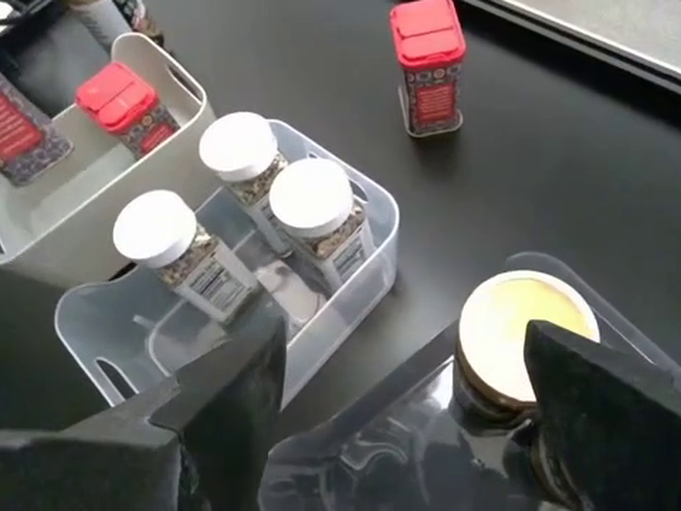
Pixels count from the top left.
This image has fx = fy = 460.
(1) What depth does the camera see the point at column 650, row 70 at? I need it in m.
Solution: 0.353m
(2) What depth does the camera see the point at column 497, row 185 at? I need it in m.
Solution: 0.354m
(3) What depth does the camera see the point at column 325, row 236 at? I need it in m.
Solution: 0.257m
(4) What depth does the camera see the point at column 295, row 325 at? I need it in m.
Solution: 0.336m
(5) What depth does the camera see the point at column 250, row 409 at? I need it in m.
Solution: 0.081m
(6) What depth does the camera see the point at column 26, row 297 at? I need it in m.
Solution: 0.406m
